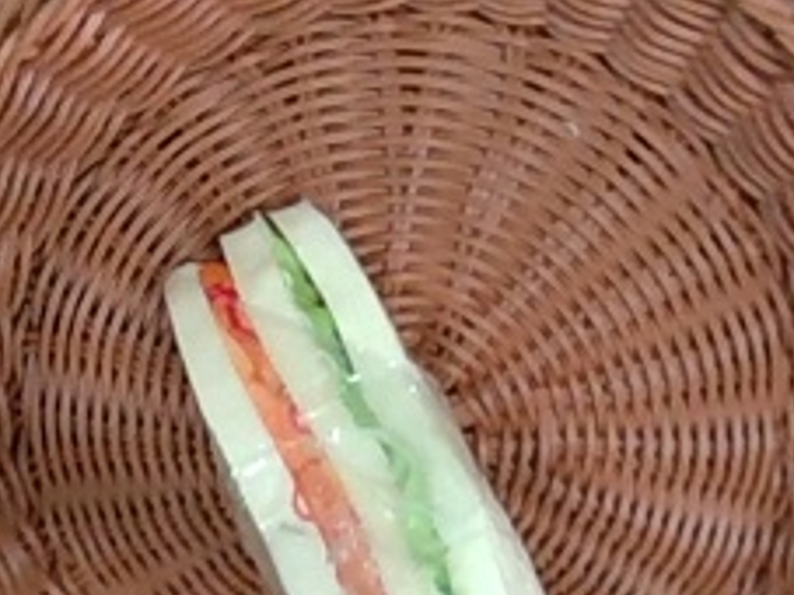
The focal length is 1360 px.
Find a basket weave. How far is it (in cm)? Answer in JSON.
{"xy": [652, 201], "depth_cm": 34.9}
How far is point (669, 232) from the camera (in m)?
0.35
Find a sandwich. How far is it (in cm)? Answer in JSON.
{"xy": [403, 575], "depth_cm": 29.1}
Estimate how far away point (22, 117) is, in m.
0.33
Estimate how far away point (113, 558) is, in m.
0.39
